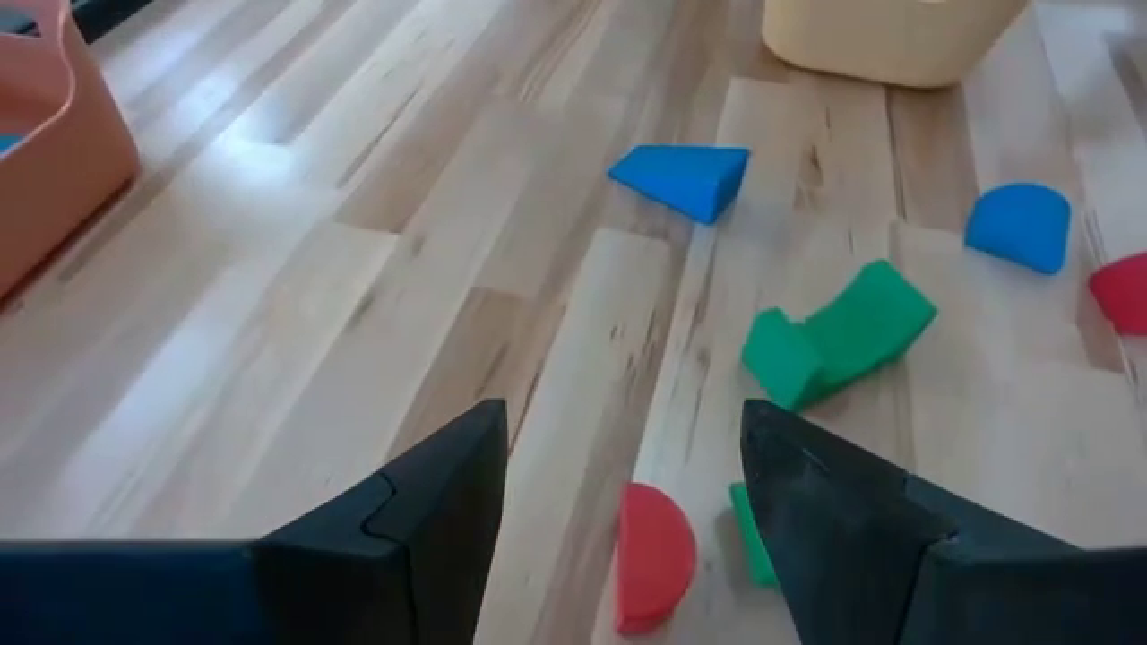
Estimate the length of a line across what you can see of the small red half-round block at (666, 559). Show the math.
Actual size ≈ 2.3 cm
Endpoints: (615, 559), (696, 559)
Size in pixels = 696 - 615 = 81 px
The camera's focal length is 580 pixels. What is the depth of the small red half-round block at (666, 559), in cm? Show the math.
Depth = focal length * actual size / size in pixels = 580 * 2.3 / 81 = 16.5 cm
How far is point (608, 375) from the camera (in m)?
0.227
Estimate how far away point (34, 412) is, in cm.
22.1
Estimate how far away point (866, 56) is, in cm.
32.1
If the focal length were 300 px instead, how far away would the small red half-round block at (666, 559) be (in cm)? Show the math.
Depth = focal length * actual size / size in pixels = 300 * 2.3 / 81 = 8.5 cm
